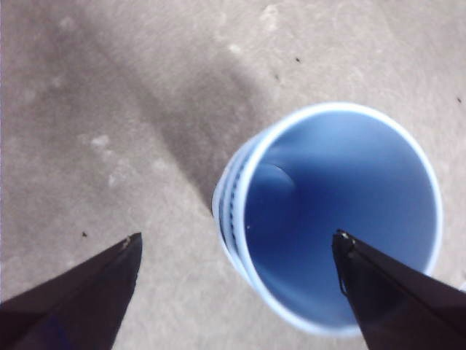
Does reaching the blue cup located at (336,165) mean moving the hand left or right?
Looks like right.
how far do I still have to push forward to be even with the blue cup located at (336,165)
6.8 centimeters or so.
